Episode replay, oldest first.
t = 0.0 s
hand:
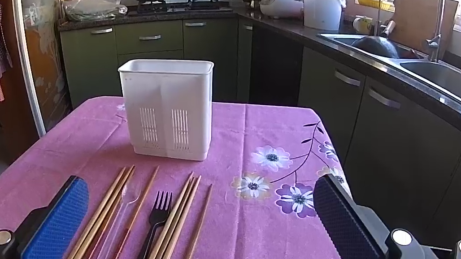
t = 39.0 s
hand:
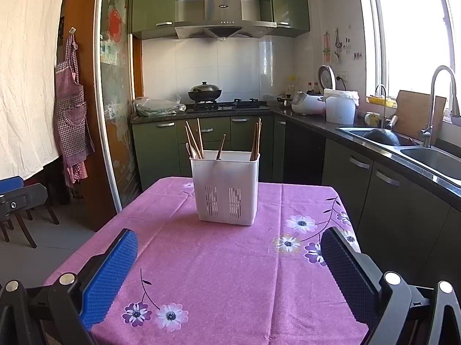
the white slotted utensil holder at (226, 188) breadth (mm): 136
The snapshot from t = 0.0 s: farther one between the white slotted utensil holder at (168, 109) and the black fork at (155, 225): white slotted utensil holder
